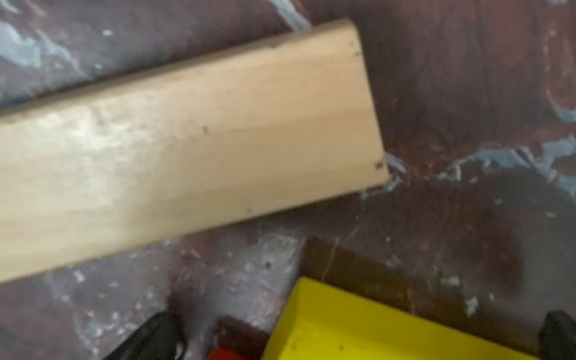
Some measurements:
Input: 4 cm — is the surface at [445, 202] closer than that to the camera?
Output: No
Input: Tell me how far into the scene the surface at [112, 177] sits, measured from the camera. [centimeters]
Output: 7.8 cm
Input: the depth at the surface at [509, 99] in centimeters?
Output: 7.7 cm
